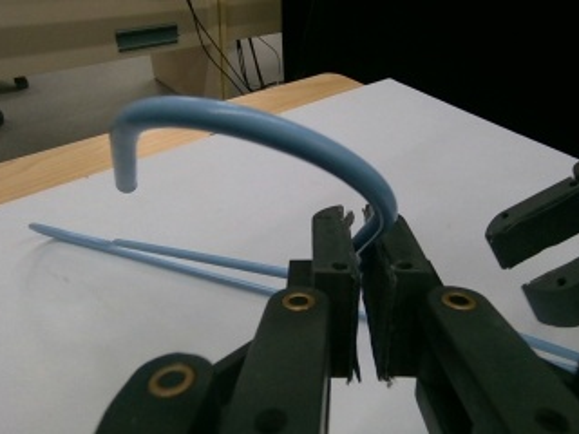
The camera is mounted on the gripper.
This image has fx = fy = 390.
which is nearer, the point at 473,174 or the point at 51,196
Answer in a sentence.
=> The point at 51,196 sits closer.
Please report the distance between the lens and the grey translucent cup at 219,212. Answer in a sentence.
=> I can't see the grey translucent cup here.
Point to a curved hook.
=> 228,122
